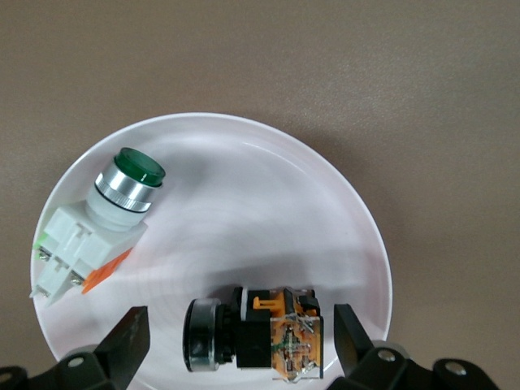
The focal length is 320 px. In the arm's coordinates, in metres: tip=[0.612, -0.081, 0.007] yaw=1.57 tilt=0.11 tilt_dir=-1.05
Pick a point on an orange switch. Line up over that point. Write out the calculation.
Orange switch: pixel (255, 338)
Spot straight below the gripper: (241, 310)
Error right in the image ≈ 0.009 m
Error up in the image ≈ -0.005 m
Image right, in the arm's axes = (cos(yaw), sin(yaw)) = (cos(1.57), sin(1.57)) = (0.001, 1.000)
Image up, in the arm's axes = (-sin(yaw), cos(yaw)) = (-1.000, 0.001)
Move = error right · image right + error up · image up = 0.009 · (0.001, 1.000) + (-0.005) · (-1.000, 0.001) = (0.005, 0.009) m
New position = tip + move = (0.612, -0.081) + (0.005, 0.009) = (0.617, -0.072) m
Distance to move = √(0.005² + 0.009²) = 0.010 m
Lined up before moving (within 0.02 m)? 0.010 < 0.02, so yes
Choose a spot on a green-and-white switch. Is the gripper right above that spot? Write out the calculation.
Green-and-white switch: pixel (97, 227)
Spot straight below the gripper: (241, 310)
Error right in the image ≈ -0.061 m
Error up in the image ≈ 0.050 m
Image right, in the arm's axes = (cos(yaw), sin(yaw)) = (cos(1.57), sin(1.57)) = (0.001, 1.000)
Image up, in the arm's axes = (-sin(yaw), cos(yaw)) = (-1.000, 0.001)
Move = error right · image right + error up · image up = -0.061 · (0.001, 1.000) + 0.050 · (-1.000, 0.001) = (-0.050, -0.061) m
New position = tip + move = (0.612, -0.081) + (-0.050, -0.061) = (0.562, -0.142) m
Distance to move = √((-0.050)² + (-0.061)²) = 0.079 m
Lined up (within 0.02 m)? 0.079 ≥ 0.02, so no
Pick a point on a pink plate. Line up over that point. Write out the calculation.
Pink plate: pixel (261, 203)
Spot straight below the gripper: (241, 310)
Error right in the image ≈ 0.011 m
Error up in the image ≈ 0.055 m
Image right, in the arm's axes = (cos(yaw), sin(yaw)) = (cos(1.57), sin(1.57)) = (0.001, 1.000)
Image up, in the arm's axes = (-sin(yaw), cos(yaw)) = (-1.000, 0.001)
Move = error right · image right + error up · image up = 0.011 · (0.001, 1.000) + 0.055 · (-1.000, 0.001) = (-0.055, 0.011) m
New position = tip + move = (0.612, -0.081) + (-0.055, 0.011) = (0.557, -0.070) m
Distance to move = √((-0.055)² + 0.011²) = 0.056 m
Lined up before moving (within 0.02 m)? 0.056 ≥ 0.02, so no
